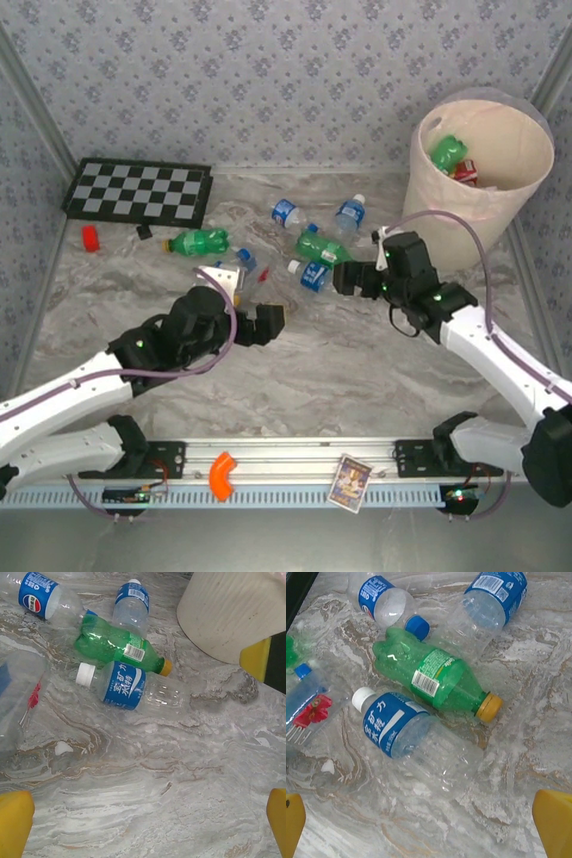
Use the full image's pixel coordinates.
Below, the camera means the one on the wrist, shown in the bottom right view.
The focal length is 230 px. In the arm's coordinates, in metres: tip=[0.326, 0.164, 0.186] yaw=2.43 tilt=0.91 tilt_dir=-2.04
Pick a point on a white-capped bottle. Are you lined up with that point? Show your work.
White-capped bottle: pixel (398, 727)
Where the gripper would land if lowered vertically: (467, 813)
Error right in the image ≈ -0.050 m
Error up in the image ≈ 0.077 m
Image right, in the arm's axes = (cos(yaw), sin(yaw)) = (cos(2.43), sin(2.43)) = (-0.757, 0.653)
Image up, in the arm's axes = (-sin(yaw), cos(yaw)) = (-0.653, -0.757)
Move = error right × image right + error up × image up = -0.050 × (-0.757, 0.653) + 0.077 × (-0.653, -0.757) = (-0.012, -0.091) m
Goal = tip + move = (0.326, 0.164) + (-0.012, -0.091) = (0.314, 0.073) m
Length of the move = √((-0.012)² + (-0.091)²) = 0.092 m
Lined up (within 0.02 m)? 0.092 ≥ 0.02, so no
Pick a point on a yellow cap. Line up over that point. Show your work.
Yellow cap: pixel (489, 708)
Where the gripper would land if lowered vertically: (467, 813)
Error right in the image ≈ 0.038 m
Error up in the image ≈ 0.097 m
Image right, in the arm's axes = (cos(yaw), sin(yaw)) = (cos(2.43), sin(2.43)) = (-0.757, 0.653)
Image up, in the arm's axes = (-sin(yaw), cos(yaw)) = (-0.653, -0.757)
Move = error right × image right + error up × image up = 0.038 × (-0.757, 0.653) + 0.097 × (-0.653, -0.757) = (-0.092, -0.049) m
Goal = tip + move = (0.326, 0.164) + (-0.092, -0.049) = (0.234, 0.115) m
Length of the move = √((-0.092)² + (-0.049)²) = 0.104 m
Already lined up (within 0.02 m)? 0.104 ≥ 0.02, so no
